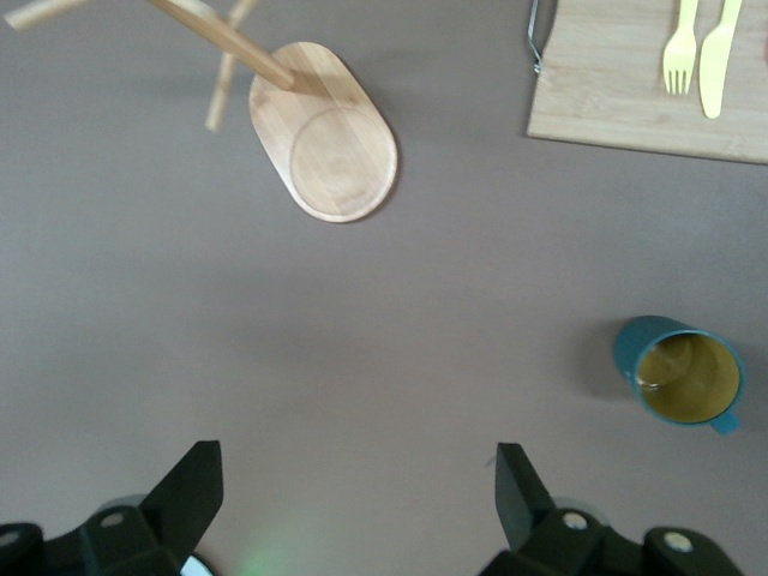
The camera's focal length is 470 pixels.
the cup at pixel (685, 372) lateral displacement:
Right 0.306 m.
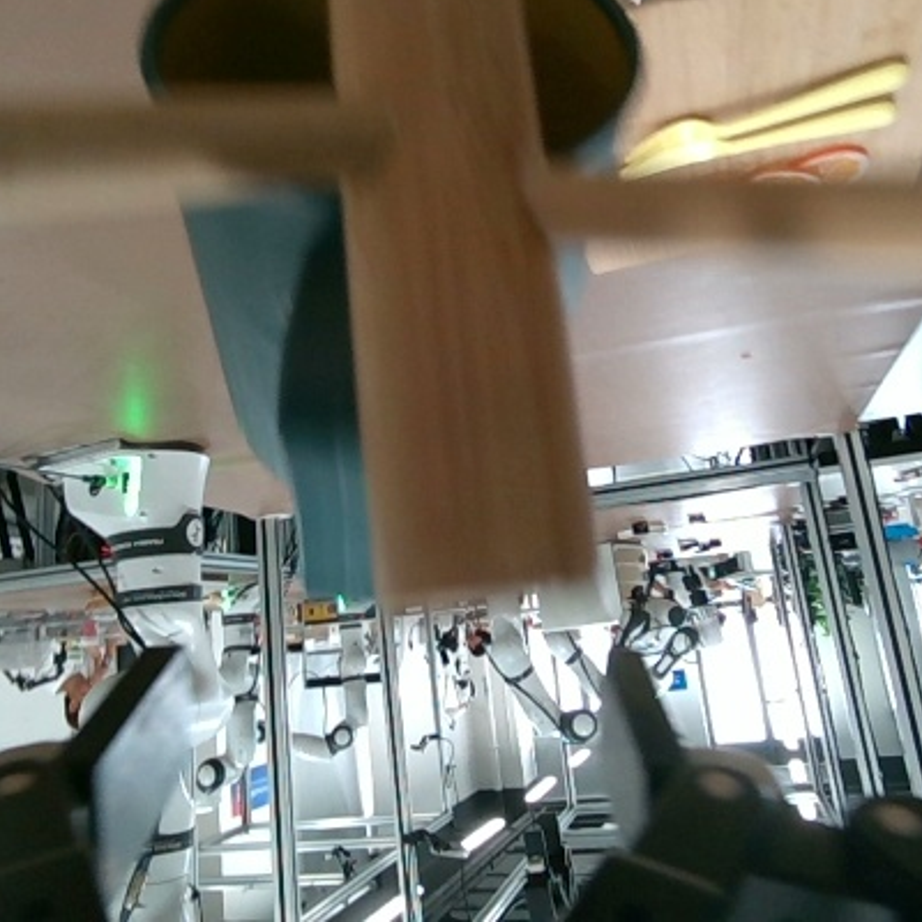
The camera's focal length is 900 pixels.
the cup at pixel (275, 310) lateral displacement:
Left 0.014 m.
